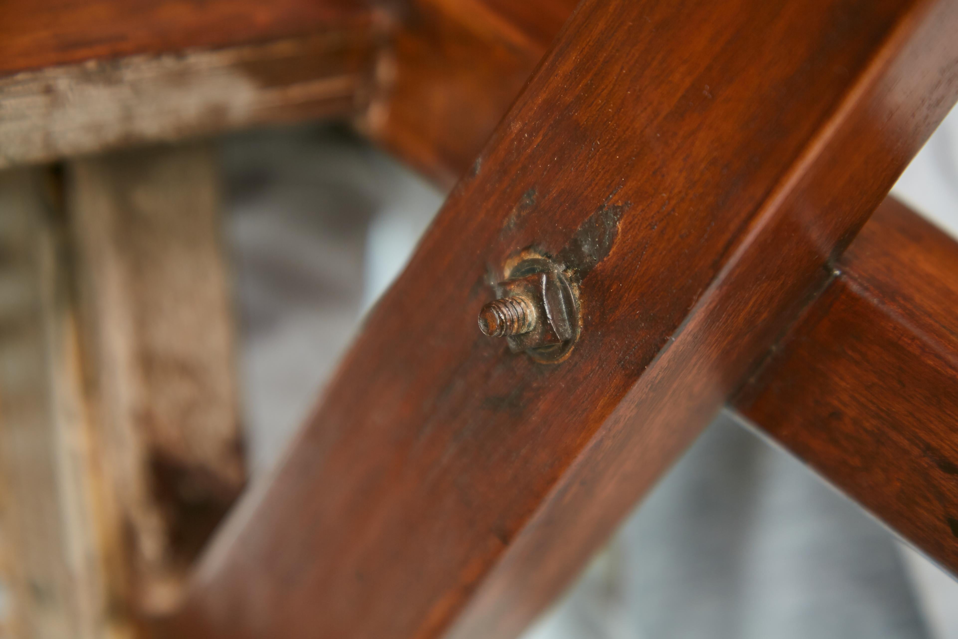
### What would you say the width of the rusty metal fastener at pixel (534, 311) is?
approximately 1.6 cm

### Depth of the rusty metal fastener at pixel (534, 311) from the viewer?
approximately 15.4 cm

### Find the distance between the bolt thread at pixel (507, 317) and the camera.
approximately 15.0 cm

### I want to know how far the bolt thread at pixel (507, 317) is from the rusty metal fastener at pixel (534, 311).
approximately 0.6 cm

